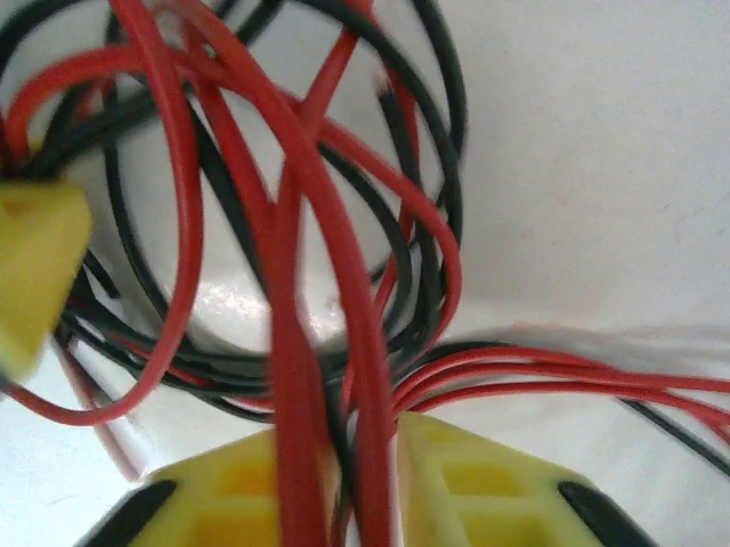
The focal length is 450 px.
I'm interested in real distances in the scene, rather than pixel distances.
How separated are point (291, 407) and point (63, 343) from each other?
0.368 feet

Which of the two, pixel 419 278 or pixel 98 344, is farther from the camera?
pixel 98 344

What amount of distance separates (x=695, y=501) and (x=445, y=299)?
0.10 metres

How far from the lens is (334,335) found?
0.13m

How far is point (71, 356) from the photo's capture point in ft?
0.47

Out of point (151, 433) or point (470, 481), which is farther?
point (151, 433)

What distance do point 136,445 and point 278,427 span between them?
120 mm

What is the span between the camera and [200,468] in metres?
0.07

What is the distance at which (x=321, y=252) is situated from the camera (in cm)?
11.8

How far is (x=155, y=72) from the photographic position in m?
0.07

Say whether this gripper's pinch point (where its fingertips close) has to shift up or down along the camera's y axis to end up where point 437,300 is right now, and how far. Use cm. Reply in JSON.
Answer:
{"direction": "up", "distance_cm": 2.7}

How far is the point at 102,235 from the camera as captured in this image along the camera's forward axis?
0.13 meters

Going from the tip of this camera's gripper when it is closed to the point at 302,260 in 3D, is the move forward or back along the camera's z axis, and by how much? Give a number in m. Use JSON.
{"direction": "forward", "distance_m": 0.024}

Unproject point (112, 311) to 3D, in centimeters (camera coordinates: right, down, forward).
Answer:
(-7.6, 1.2, 13.5)

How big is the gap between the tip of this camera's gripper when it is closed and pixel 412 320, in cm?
3.1

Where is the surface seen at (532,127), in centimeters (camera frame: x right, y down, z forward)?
(3.8, -3.3, 10.0)

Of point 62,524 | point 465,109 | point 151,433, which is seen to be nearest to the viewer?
point 465,109

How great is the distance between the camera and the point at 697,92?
0.09 m

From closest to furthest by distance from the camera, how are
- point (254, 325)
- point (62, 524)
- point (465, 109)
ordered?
point (465, 109)
point (254, 325)
point (62, 524)

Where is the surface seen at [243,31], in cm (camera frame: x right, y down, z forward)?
(-2.6, -5.4, 9.8)

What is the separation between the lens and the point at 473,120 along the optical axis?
101 mm

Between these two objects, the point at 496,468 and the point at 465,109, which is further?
the point at 465,109

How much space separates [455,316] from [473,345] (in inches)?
0.40

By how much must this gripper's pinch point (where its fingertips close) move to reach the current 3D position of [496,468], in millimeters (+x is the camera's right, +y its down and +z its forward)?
(20, -2, -23)

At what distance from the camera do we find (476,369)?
0.397 ft

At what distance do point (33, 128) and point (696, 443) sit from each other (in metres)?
0.19
